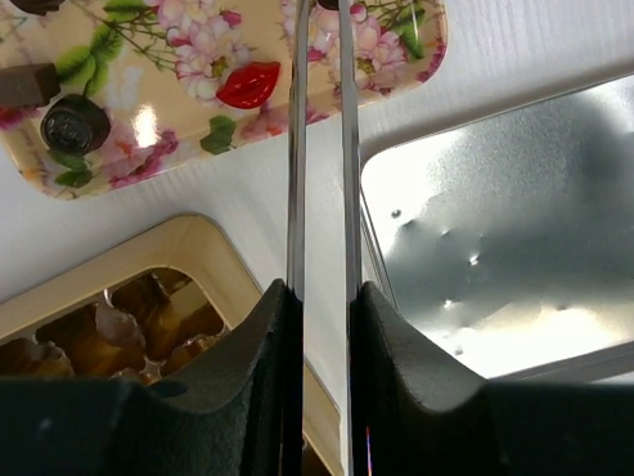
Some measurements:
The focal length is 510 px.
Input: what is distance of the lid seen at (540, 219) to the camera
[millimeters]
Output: about 275 mm
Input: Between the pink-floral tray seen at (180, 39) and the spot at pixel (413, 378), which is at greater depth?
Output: the pink-floral tray seen at (180, 39)
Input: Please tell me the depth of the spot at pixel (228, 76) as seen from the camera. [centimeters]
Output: about 24.1 cm
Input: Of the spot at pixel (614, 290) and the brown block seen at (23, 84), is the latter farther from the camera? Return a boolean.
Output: false
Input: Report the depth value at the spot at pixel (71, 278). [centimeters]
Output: about 26.9 cm
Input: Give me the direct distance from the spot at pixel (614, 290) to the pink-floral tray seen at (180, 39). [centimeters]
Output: about 27.7 cm
